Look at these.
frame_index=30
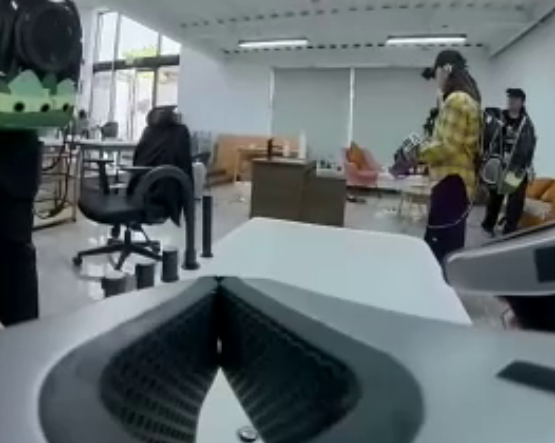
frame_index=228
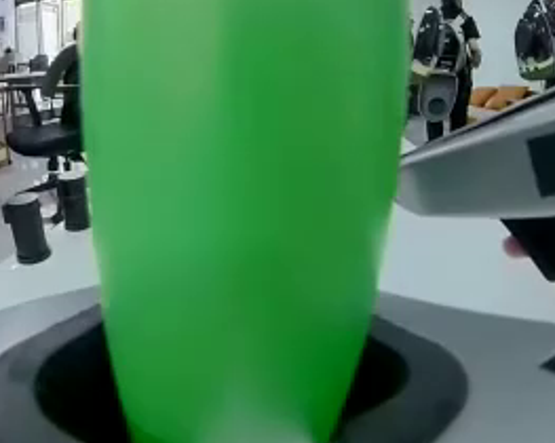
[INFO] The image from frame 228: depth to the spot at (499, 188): 0.10 m
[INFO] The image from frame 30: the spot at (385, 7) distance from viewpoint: 3.61 m
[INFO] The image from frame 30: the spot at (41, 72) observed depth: 0.55 m
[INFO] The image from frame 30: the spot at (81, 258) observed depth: 1.90 m
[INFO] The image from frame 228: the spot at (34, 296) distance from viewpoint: 0.30 m
